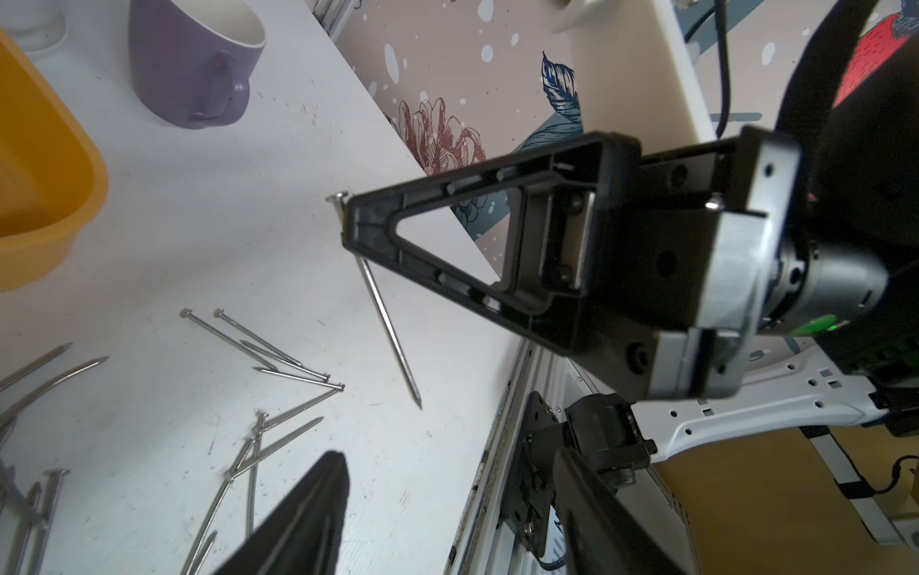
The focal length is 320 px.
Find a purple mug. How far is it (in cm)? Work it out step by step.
Position in the image: (196, 42)
Endpoints: (130, 64), (255, 64)
Span in the image = 255 − 130 = 125 px
Physical span ≈ 9.7 cm
Depth = focal length × physical span ÷ span in the image = 320 × 9.7 ÷ 125 = 24.8 cm
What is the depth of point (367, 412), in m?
0.301
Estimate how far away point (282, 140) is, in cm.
38.2
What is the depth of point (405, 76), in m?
0.642
